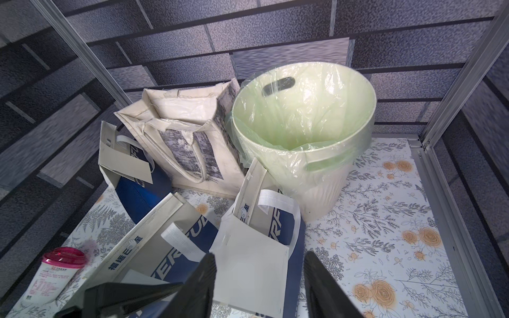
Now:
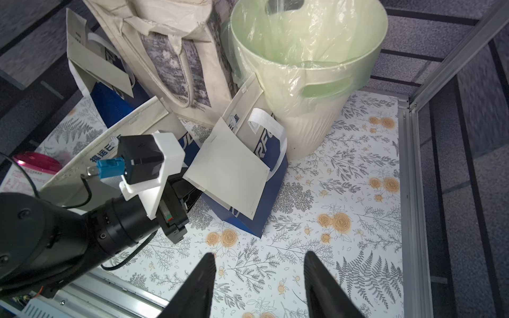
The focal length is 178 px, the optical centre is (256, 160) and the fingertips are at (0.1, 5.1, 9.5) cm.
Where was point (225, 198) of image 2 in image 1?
[249, 306]
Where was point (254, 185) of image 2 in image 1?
[276, 272]
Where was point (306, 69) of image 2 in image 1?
[305, 151]
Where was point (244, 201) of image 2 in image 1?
[268, 301]
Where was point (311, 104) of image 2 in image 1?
[317, 177]
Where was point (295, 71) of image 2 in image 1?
[295, 155]
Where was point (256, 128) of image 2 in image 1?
[267, 208]
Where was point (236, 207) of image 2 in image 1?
[262, 312]
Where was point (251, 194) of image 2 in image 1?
[274, 287]
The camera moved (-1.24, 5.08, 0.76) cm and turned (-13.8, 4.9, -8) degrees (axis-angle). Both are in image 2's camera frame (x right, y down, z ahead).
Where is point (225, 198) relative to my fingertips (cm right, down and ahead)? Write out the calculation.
Same point in image 1: (249, 306)
Lens distortion: small, but non-square pixels can throw off triangulation
Estimated depth ≈ 24.5 cm
Right of the camera ≈ -4.3 cm
Down from the camera ≈ 4.9 cm
Offset = (right, down, depth) - fingertips = (-4.3, 4.9, 24.5) - (0.1, 5.1, 9.5) = (-4.4, -0.2, 15.0) cm
Between the fingers? no
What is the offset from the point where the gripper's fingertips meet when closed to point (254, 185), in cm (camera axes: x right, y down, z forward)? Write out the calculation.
Same point in image 1: (276, 272)
Lens distortion: small, but non-square pixels can throw off triangulation
Estimated depth ≈ 28.9 cm
Right of the camera ≈ -0.3 cm
Down from the camera ≈ 3.7 cm
Offset = (right, down, depth) - fingertips = (-0.3, 3.7, 28.9) - (0.1, 5.1, 9.5) = (-0.4, -1.4, 19.4) cm
Between the fingers? no
